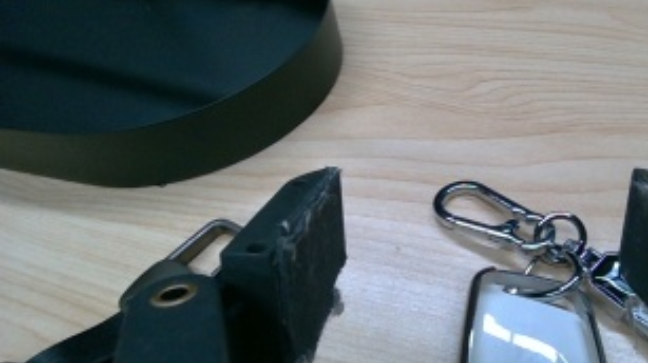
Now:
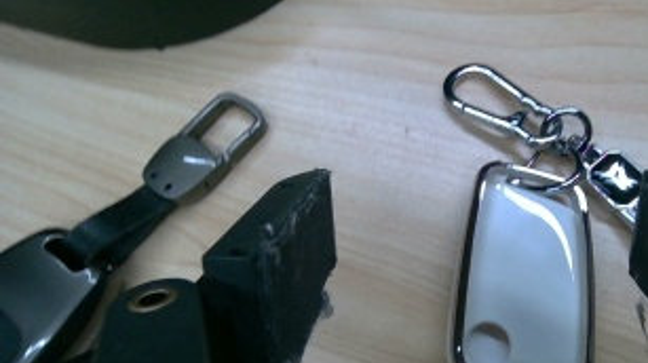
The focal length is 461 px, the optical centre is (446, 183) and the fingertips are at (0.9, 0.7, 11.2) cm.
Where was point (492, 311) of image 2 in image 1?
out of view
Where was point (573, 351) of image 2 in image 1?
out of view
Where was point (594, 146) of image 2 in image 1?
[591, 250]
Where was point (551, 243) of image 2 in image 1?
[558, 352]
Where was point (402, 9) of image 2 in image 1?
[392, 139]
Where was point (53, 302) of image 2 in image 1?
out of view
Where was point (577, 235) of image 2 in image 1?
[585, 341]
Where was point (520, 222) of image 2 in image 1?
[521, 327]
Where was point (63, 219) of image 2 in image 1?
[21, 356]
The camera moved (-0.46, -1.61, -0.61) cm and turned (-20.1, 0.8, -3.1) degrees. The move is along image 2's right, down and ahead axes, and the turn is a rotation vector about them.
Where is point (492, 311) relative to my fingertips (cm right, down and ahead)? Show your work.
Match in image 1: out of view, so can't triangulate
Depth: about 13.0 cm
Right of the camera = (x - centre x) * depth / focal length = (492 - 446) * 13.0 / 461 = 1.3 cm
Down from the camera = (y - centre y) * depth / focal length = (311 - 183) * 13.0 / 461 = 3.6 cm
From the fingertips = (right, down, depth) - fingertips = (1.3, 3.6, 13.0) - (0.9, 0.7, 11.2) = (0.4, 2.9, 1.8) cm
Would the fingertips close on that exact spot? no
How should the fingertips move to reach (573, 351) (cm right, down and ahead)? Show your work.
Match in image 1: out of view, so can't triangulate
Depth: about 12.6 cm
Right of the camera = (x - centre x) * depth / focal length = (573 - 446) * 12.6 / 461 = 3.5 cm
Down from the camera = (y - centre y) * depth / focal length = (351 - 183) * 12.6 / 461 = 4.6 cm
From the fingertips = (right, down, depth) - fingertips = (3.5, 4.6, 12.6) - (0.9, 0.7, 11.2) = (2.6, 3.9, 1.4) cm
Would the fingertips close on that exact spot? no
